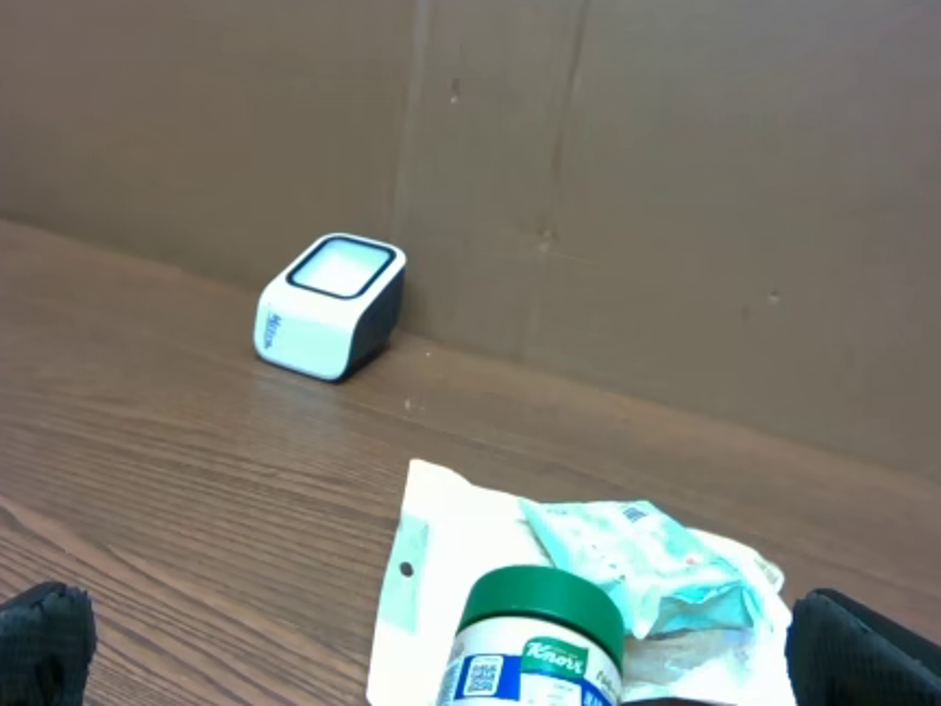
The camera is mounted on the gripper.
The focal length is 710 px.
(1) If a laser dot intended for the scanner fell on the jar, would the dot be off to the right or left of where it should be? Answer in JSON.
Solution: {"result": "right"}
(2) Which of the jar or the scanner does not have the other one to its left, from the camera's view? Answer in JSON.
Solution: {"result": "the scanner"}
(3) Sorting items by how far they are from the camera, closest first, does the scanner come after the jar? Answer in JSON.
Solution: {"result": "yes"}
(4) If the image is covered over from the top downward, is the jar hidden before the scanner? Answer in JSON.
Solution: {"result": "no"}
(5) Dragging both straight at the camera, does the jar reach it after the scanner? Answer in JSON.
Solution: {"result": "no"}
(6) If this photo were flipped upside down, would the scanner appear above the jar? Answer in JSON.
Solution: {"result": "no"}
